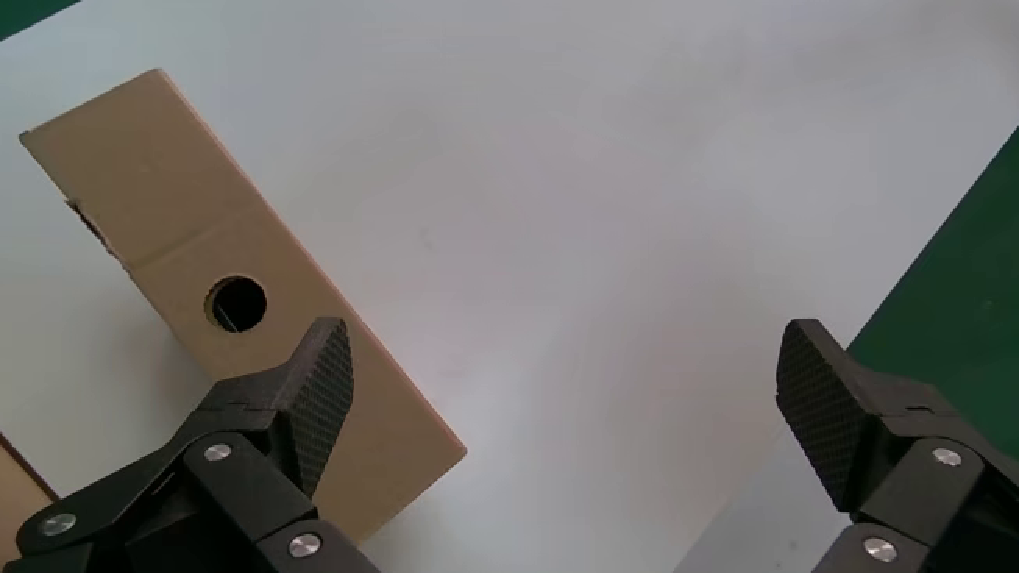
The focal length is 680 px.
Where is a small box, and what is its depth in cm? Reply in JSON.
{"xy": [222, 313], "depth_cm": 23.9}
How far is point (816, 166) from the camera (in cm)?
64.6
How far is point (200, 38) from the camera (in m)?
0.485
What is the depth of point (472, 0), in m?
0.558
